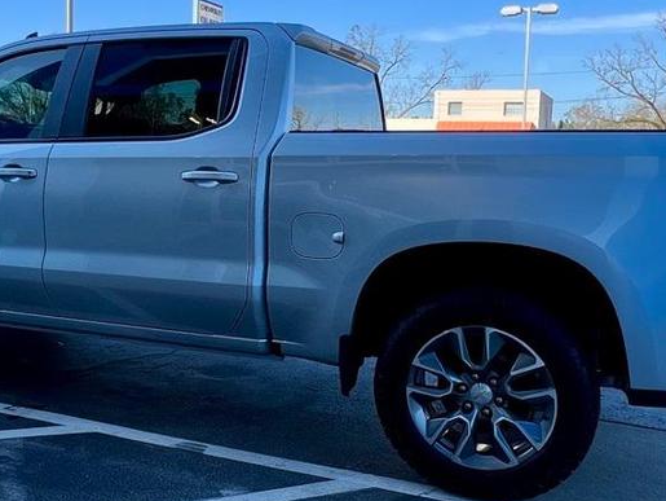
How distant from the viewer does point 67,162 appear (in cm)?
382

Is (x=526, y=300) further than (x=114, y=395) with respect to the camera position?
No

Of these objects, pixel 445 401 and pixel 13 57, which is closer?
pixel 445 401

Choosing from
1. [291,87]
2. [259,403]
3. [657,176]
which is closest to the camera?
[657,176]

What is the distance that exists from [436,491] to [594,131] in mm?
1657

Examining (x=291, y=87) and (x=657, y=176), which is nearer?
(x=657, y=176)

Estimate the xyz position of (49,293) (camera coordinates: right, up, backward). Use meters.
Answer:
(-1.45, -0.22, -3.93)

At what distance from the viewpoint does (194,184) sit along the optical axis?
3542 millimetres

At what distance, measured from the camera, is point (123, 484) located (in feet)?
11.0

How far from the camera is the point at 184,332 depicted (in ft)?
12.2

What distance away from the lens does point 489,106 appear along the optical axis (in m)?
42.6

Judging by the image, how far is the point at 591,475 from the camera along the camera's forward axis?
373 centimetres

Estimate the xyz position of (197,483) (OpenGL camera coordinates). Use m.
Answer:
(-0.59, -1.00, -3.42)

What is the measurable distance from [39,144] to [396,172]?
6.31 ft

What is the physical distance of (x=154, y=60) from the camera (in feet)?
12.6

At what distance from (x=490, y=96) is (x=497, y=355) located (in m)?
41.0

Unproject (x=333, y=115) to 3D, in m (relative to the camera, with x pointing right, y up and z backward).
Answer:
(0.00, 0.72, -4.10)

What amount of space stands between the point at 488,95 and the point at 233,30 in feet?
133

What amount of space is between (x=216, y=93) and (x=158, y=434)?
5.71ft

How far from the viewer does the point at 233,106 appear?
3.59 m

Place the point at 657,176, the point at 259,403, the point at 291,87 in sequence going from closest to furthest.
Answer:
1. the point at 657,176
2. the point at 291,87
3. the point at 259,403

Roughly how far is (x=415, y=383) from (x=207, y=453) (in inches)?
44.0

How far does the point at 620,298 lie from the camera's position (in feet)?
9.85
